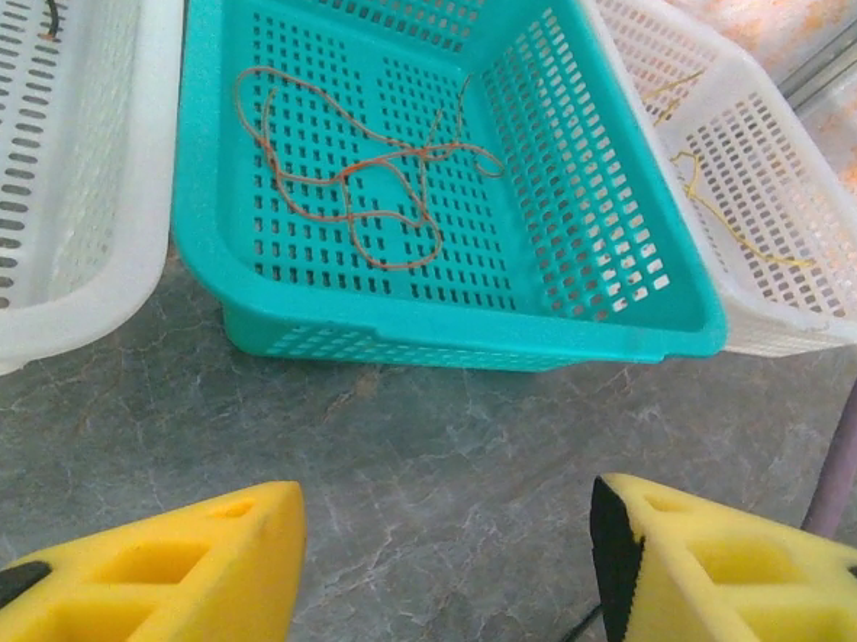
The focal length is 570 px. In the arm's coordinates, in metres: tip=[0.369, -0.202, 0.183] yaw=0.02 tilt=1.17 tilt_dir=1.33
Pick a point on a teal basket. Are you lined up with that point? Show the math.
Teal basket: at (461, 335)
Spot straight below the gripper: (219, 622)
Error right in the image: about 0.041 m
Error up in the image: about 0.081 m
Image right, in the arm's axes = (cos(yaw), sin(yaw)) = (cos(0.02), sin(0.02)) = (1.000, 0.020)
Image up, in the arm's axes = (-sin(yaw), cos(yaw)) = (-0.020, 1.000)
Move = error right * image right + error up * image up = 0.041 * (1.000, 0.020) + 0.081 * (-0.020, 1.000) = (0.039, 0.082) m
Goal = tip + move = (0.369, -0.202) + (0.039, 0.082) = (0.408, -0.120) m
Length of the move = sqrt(0.039^2 + 0.082^2) = 0.091 m
Lined up (within 0.02 m)? 0.091 >= 0.02, so no
